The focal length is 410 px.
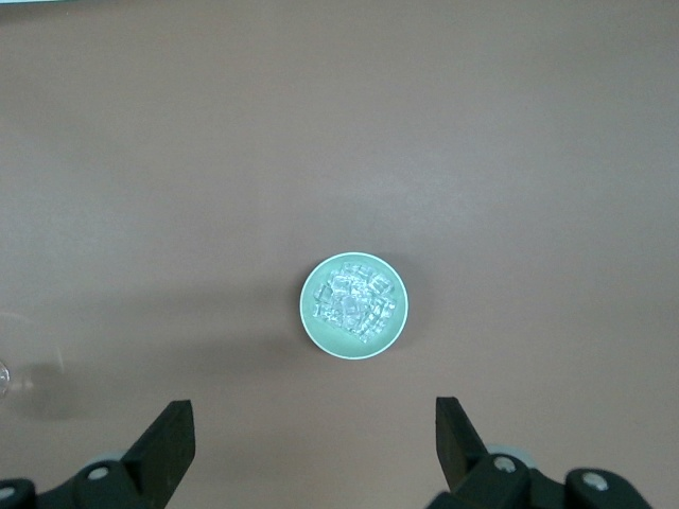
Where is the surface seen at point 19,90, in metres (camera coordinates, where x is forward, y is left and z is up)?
(0.554, 0.439, 0.226)

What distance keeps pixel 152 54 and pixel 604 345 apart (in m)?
0.733

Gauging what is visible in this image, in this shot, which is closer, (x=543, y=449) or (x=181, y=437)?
(x=181, y=437)

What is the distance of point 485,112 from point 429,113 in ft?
0.248

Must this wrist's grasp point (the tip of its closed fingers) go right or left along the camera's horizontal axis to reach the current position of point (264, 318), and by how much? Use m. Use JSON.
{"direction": "left", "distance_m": 0.095}

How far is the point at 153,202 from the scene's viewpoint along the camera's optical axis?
1.834 ft

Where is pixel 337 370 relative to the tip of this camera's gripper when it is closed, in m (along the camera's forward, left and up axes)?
(0.403, -0.005, -0.098)

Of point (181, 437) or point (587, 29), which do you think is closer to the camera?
point (181, 437)

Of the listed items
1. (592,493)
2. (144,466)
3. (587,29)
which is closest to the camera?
(592,493)

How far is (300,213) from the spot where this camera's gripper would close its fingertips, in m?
0.413

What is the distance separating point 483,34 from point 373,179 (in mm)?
242

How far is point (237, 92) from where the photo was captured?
0.551 meters

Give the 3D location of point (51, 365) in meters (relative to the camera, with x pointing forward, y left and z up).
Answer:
(0.571, 0.408, -0.154)

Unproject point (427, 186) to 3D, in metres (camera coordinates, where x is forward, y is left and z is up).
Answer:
(0.554, -0.115, 0.095)

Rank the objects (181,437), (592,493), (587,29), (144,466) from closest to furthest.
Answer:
1. (592,493)
2. (144,466)
3. (181,437)
4. (587,29)

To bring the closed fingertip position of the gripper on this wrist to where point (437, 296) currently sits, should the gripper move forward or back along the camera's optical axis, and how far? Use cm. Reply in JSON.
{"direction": "forward", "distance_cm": 39.6}

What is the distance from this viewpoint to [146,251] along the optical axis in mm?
562

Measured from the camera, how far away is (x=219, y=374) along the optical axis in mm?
569

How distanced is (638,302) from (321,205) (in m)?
0.453

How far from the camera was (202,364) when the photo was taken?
1.866ft

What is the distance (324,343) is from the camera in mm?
528

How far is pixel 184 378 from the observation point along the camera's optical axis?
57.0 centimetres

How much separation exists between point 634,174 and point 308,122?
0.447 metres

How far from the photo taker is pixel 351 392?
56.8 centimetres

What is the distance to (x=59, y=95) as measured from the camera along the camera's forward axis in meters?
0.554

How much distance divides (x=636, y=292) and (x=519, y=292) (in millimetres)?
160
